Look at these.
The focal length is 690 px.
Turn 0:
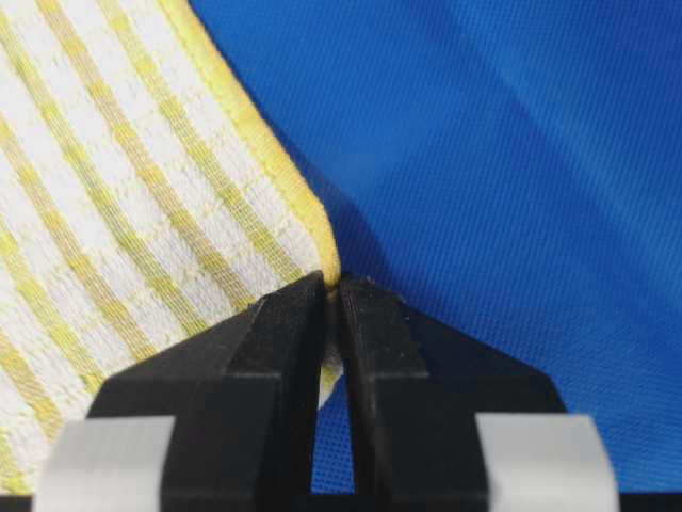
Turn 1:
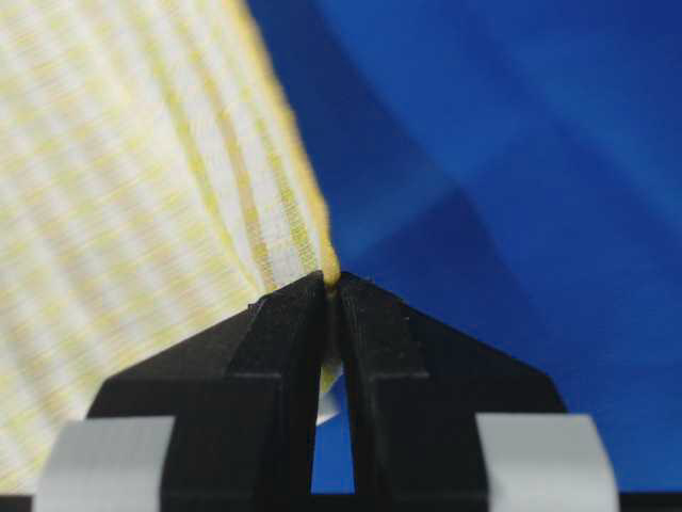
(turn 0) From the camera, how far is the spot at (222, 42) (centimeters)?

The z-distance from the camera to the spot at (222, 42) is 17 centimetres.

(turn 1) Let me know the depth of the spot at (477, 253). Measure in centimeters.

The estimated depth of the spot at (477, 253) from the camera is 21 centimetres.

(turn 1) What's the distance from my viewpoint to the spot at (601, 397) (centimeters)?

The spot at (601, 397) appears at a camera distance of 20 centimetres.

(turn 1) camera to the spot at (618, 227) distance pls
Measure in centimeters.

The spot at (618, 227) is at a depth of 21 centimetres.

